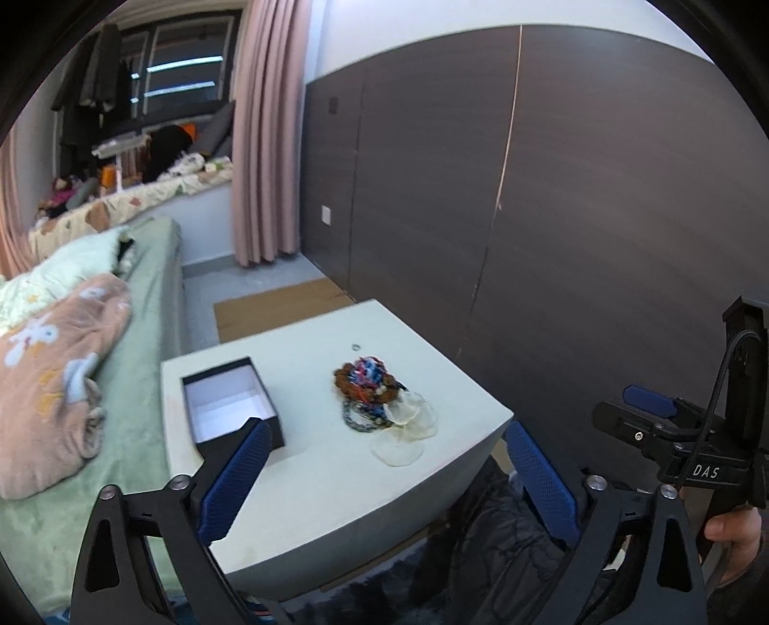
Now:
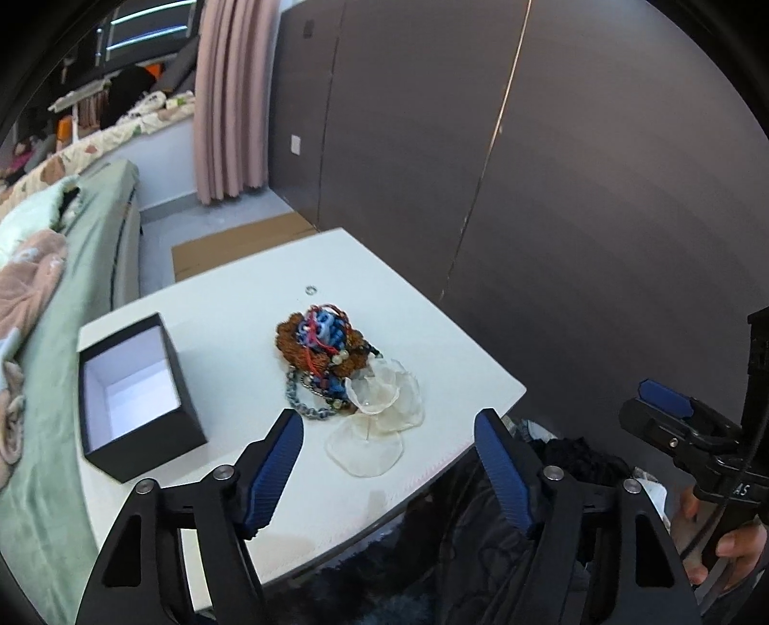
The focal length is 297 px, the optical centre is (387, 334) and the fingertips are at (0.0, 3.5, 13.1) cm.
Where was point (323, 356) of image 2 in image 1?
[369, 390]
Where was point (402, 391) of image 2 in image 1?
[421, 411]
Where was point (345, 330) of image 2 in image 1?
[383, 374]
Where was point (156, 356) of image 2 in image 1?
[242, 388]
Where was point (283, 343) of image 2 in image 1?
[340, 382]
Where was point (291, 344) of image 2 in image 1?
[346, 383]
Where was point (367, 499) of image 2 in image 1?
[398, 480]
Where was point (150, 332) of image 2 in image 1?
[241, 369]
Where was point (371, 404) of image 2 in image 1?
[401, 420]
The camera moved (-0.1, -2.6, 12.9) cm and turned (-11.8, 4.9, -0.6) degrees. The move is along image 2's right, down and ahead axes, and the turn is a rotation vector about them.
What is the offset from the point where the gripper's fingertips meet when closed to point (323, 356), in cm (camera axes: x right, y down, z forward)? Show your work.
Same point in image 1: (369, 390)
Lens distortion: small
With the camera's turn undone = (369, 390) rotated by (11.8, -4.9, 0.6) degrees = (343, 328)
Parallax in y = 328 − 356 = -28 px
Pixels from centre = 328 − 334 = -6 px
Depth = (focal length × move down − pixels from centre × move ahead) ÷ parallax = (297 × (-2.6) − (-6) × 12.9) ÷ (-28) = (-772.2 − (-77.4)) ÷ (-28) = -694.8 ÷ (-28) = 24.8 cm
Right of the camera = (x − centre x) × depth ÷ focal length = (323 − 387) × 24.8 ÷ 297 = -5.3 cm
Down from the camera = (y − centre y) × depth ÷ focal length = (356 − 334) × 24.8 ÷ 297 = 1.8 cm
From the fingertips = (right, down, depth) − fingertips = (-5.3, 1.8, 24.8) − (0.0, 3.5, 13.1) = (-5.3, -1.7, 11.7) cm
Between the fingers? no
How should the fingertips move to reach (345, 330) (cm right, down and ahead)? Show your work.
Same point in image 1: (383, 374)
Lens distortion: small
With the camera's turn undone = (383, 374) rotated by (11.8, -4.9, 0.6) degrees = (357, 312)
Parallax in y = 312 − 330 = -18 px
Pixels from centre = 312 − 334 = -22 px
Depth = (focal length × move down − pixels from centre × move ahead) ÷ parallax = (297 × (-2.6) − (-22) × 12.9) ÷ (-18) = (-772.2 − (-283.8)) ÷ (-18) = -488.4 ÷ (-18) = 27.1 cm
Right of the camera = (x − centre x) × depth ÷ focal length = (345 − 387) × 27.1 ÷ 297 = -3.8 cm
Down from the camera = (y − centre y) × depth ÷ focal length = (330 − 334) × 27.1 ÷ 297 = -0.4 cm
From the fingertips = (right, down, depth) − fingertips = (-3.8, -0.4, 27.1) − (0.0, 3.5, 13.1) = (-3.8, -3.9, 14.0) cm
Between the fingers? no
